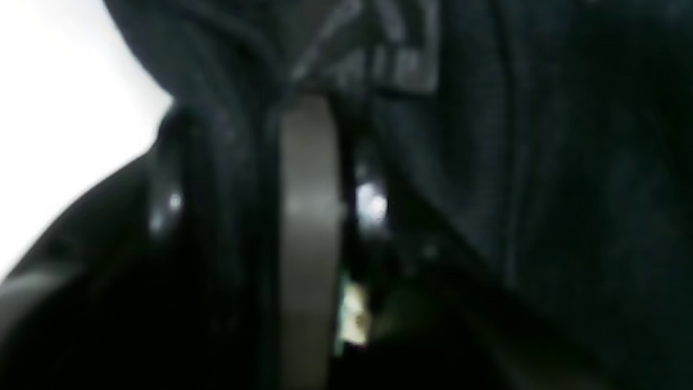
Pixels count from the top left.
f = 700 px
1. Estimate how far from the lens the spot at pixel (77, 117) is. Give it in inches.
4.6in, roughly.
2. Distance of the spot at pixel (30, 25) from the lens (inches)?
I'd estimate 4.3in.
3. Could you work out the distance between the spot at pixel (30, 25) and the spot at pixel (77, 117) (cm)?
Somewhere around 1.7cm.
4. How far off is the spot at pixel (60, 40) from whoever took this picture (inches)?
4.4in or so.
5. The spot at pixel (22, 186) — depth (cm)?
Around 11.9cm.
